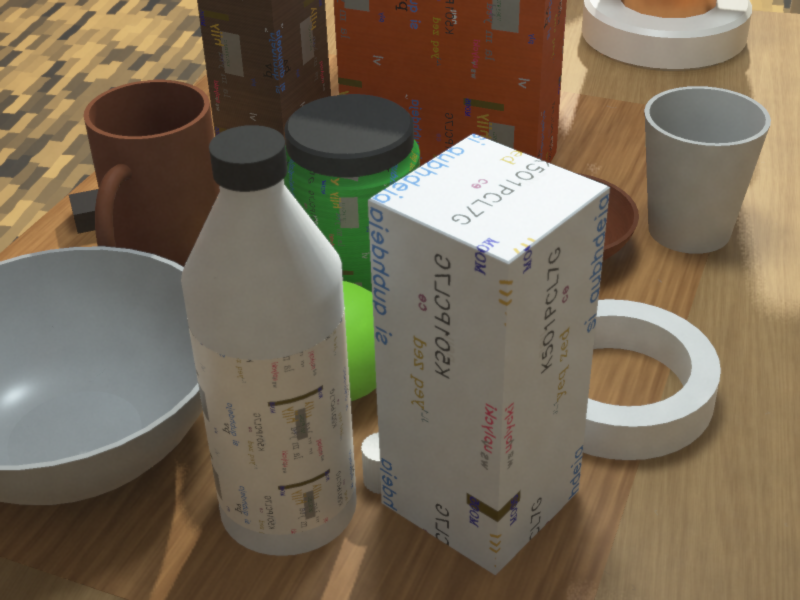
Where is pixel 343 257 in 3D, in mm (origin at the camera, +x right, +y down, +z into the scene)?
(-32, -24, 666)

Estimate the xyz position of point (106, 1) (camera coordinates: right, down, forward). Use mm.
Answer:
(-688, -700, 2739)

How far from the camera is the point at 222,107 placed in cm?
86.1

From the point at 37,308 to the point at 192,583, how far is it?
0.656ft

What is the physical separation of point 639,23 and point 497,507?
555 millimetres

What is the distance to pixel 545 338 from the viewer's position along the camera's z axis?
48.9cm

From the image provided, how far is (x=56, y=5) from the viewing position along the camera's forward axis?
8.947 feet

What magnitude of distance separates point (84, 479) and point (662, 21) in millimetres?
630

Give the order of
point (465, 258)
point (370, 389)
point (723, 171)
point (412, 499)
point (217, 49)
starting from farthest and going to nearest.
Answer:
point (217, 49) > point (723, 171) > point (370, 389) > point (412, 499) > point (465, 258)

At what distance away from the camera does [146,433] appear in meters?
0.536

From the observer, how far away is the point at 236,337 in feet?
1.575

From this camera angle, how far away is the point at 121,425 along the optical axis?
63.0 cm

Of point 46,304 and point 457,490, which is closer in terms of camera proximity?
point 457,490

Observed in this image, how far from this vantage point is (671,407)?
602mm

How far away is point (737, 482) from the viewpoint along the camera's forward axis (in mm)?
593

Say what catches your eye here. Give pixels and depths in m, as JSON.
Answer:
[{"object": "bottle", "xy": [270, 354], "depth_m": 0.485}, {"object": "bowl", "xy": [90, 371], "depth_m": 0.660}]

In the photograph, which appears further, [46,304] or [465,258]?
[46,304]

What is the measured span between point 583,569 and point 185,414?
202 mm
